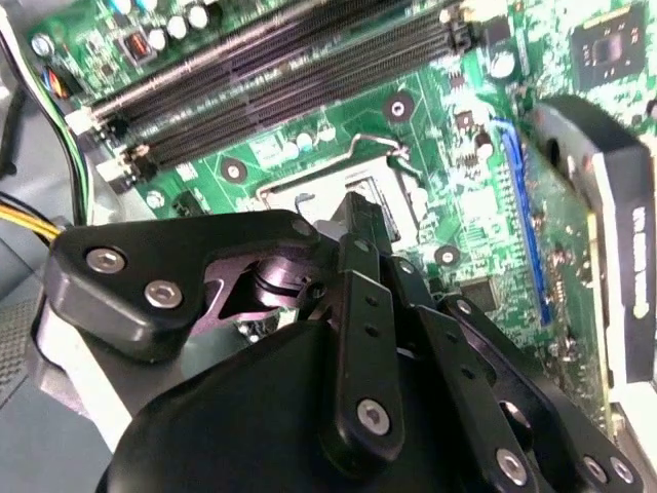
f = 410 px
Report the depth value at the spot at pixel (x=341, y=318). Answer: About 0.084 meters.
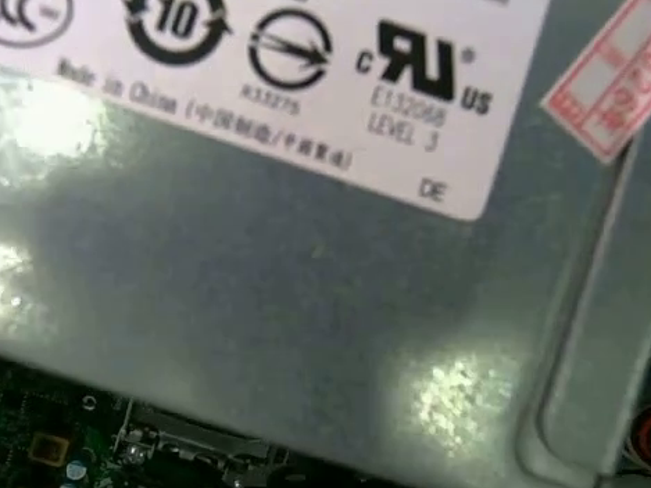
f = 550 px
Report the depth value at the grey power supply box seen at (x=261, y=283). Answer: About 0.039 meters.
